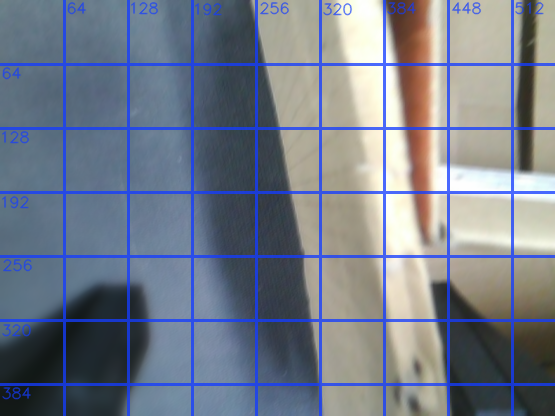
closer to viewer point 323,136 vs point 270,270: point 323,136
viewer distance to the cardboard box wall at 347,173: 7.6 cm
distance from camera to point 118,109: 25.5 cm
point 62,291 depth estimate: 25.5 cm
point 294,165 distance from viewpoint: 17.4 cm
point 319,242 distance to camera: 12.9 cm
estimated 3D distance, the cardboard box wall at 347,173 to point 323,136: 1.6 cm
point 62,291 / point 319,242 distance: 19.1 cm
